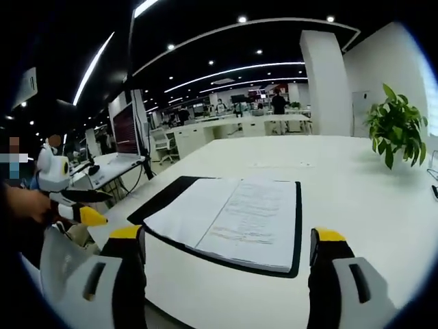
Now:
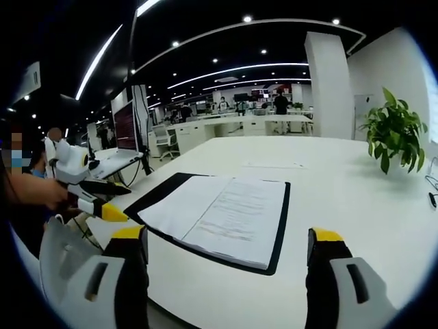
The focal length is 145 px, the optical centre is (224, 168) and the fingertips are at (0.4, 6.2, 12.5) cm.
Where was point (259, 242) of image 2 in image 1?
[279, 245]
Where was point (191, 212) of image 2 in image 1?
[202, 217]
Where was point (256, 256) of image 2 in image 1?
[278, 259]
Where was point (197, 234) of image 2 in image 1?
[211, 241]
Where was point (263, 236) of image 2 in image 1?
[281, 238]
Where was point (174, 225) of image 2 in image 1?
[185, 232]
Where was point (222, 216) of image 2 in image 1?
[235, 219]
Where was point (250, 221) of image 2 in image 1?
[265, 224]
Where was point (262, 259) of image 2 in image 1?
[284, 262]
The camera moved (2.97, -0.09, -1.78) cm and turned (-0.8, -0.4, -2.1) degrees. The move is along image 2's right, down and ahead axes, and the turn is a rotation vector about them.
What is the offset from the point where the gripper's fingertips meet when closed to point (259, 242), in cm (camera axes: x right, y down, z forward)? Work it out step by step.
Match in image 1: (279, 245)
Lens distortion: too large to triangulate
Depth by eye ≈ 24.6 cm
Right of the camera ≈ 6.7 cm
Down from the camera ≈ 14.2 cm
Offset = (right, down, depth) - fingertips = (6.7, 14.2, 24.6) - (0.4, 6.2, 12.5) = (6.3, 8.0, 12.1) cm
Between the fingers? no
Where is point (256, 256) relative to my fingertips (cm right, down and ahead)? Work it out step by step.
Match in image 1: (278, 259)
Lens distortion: too large to triangulate
Depth by eye ≈ 21.8 cm
Right of the camera ≈ 5.7 cm
Down from the camera ≈ 15.5 cm
Offset = (right, down, depth) - fingertips = (5.7, 15.5, 21.8) - (0.4, 6.2, 12.5) = (5.3, 9.3, 9.3) cm
Between the fingers? no
